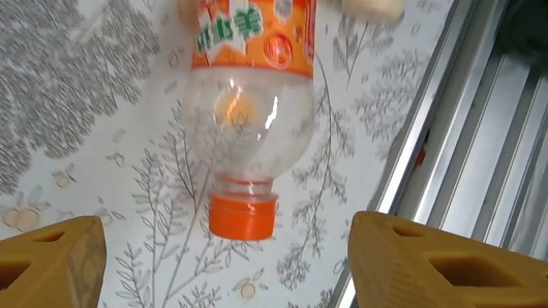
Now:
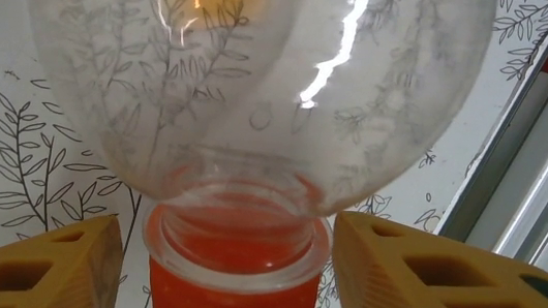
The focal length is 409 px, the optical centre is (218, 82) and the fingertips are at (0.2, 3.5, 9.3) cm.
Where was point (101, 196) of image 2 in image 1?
[181, 202]
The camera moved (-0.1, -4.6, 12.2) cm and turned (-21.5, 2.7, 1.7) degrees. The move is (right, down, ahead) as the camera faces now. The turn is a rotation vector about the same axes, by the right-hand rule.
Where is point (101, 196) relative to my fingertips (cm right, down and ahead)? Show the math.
Same point in image 1: (181, 202)
Lens distortion: small
Without the rotation = (181, 202) rotated by (21.5, -2.7, -1.7) degrees = (164, 47)
Parallax in y = 47 - 196 = -149 px
Pixels from centre = 47 - 82 = -35 px
Depth = (focal length * move down - pixels from centre * move ahead) / parallax = (409 * (-4.6) - (-35) * 12.2) / (-149) = (-1881.4 - (-427)) / (-149) = -1454.4 / (-149) = 9.8 cm
Right of the camera = (x - centre x) * depth / focal length = (101 - 218) * 9.8 / 409 = -2.8 cm
Down from the camera = (y - centre y) * depth / focal length = (196 - 82) * 9.8 / 409 = 2.7 cm
From the fingertips = (right, down, depth) - fingertips = (-2.8, 2.7, 9.8) - (0.2, 3.5, 9.3) = (-3.0, -0.8, 0.5) cm
Between the fingers? maybe
